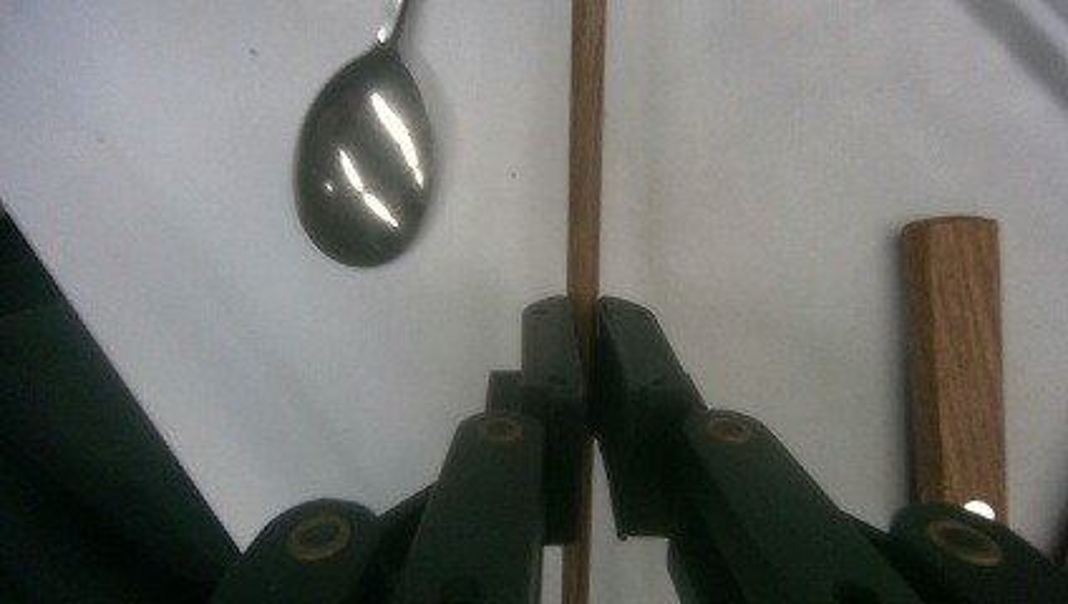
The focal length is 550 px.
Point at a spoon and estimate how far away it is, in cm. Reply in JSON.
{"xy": [366, 149], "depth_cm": 13.6}
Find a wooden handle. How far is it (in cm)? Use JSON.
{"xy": [950, 245], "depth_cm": 11.2}
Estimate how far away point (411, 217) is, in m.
0.136
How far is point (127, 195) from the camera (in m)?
0.147
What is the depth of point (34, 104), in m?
0.150
